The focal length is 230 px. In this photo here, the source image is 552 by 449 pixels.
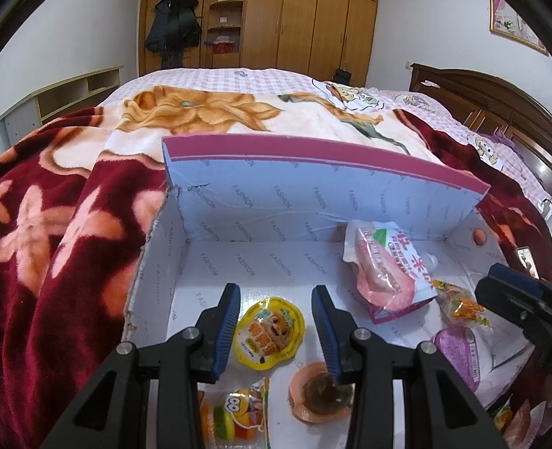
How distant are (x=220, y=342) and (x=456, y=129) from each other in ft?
3.95

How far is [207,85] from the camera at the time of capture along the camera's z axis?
603mm

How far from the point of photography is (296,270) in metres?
0.17

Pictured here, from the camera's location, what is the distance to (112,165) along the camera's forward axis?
0.20 m

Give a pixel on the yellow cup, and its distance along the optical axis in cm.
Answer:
[270,332], 11.0 cm

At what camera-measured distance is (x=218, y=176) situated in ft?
0.45

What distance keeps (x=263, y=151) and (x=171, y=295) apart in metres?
0.11

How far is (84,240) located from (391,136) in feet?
2.07

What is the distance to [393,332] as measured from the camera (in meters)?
0.13

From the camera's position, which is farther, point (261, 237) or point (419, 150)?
point (419, 150)

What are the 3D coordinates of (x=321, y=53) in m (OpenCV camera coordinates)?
(0.544, -2.045, 2.108)

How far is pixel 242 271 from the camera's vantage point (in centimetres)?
16.0

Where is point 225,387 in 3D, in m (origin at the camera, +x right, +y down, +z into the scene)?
(-0.028, 0.089, 0.098)

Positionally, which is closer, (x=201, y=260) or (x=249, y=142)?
(x=249, y=142)

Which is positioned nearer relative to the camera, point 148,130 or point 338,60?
point 148,130

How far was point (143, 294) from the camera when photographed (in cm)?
9.3

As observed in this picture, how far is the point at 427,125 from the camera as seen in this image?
20.62 inches

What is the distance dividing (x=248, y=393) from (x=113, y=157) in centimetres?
27.6
